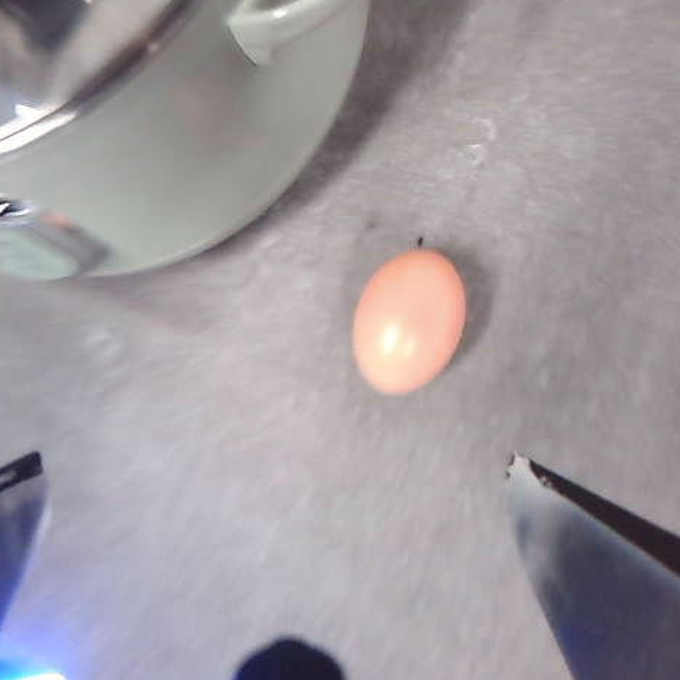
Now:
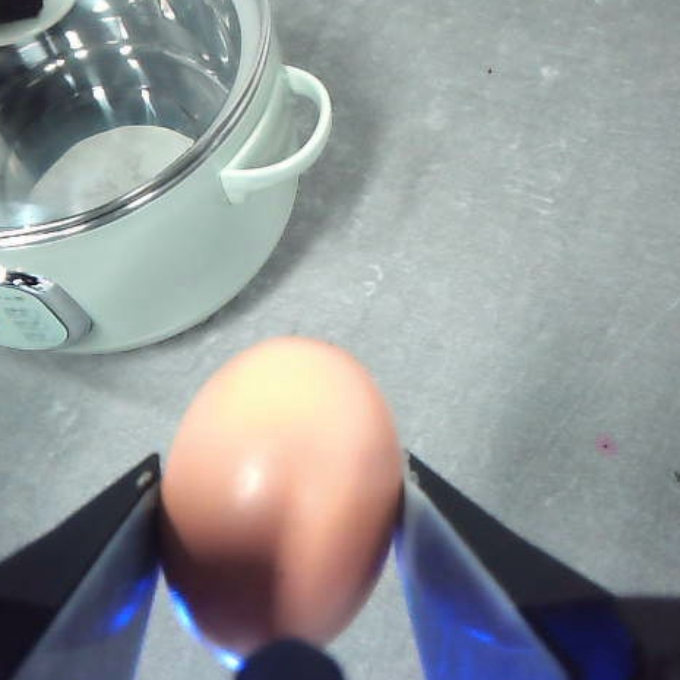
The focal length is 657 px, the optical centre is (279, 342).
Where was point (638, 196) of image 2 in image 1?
out of view
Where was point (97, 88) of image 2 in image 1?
out of view
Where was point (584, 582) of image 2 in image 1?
on the gripper
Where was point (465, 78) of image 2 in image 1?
out of view
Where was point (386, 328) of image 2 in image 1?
[500, 211]
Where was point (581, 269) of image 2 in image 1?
out of view
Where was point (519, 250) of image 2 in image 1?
out of view
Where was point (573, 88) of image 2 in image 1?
out of view
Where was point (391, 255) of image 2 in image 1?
[507, 101]
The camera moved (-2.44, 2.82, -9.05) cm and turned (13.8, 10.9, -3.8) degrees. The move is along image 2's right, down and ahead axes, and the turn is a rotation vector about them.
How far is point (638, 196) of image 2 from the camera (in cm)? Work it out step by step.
Match in image 1: out of view, so can't triangulate
Estimated depth ≈ 41.5 cm
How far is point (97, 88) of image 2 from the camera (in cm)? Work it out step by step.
Match in image 1: out of view, so can't triangulate
Estimated depth ≈ 44.3 cm
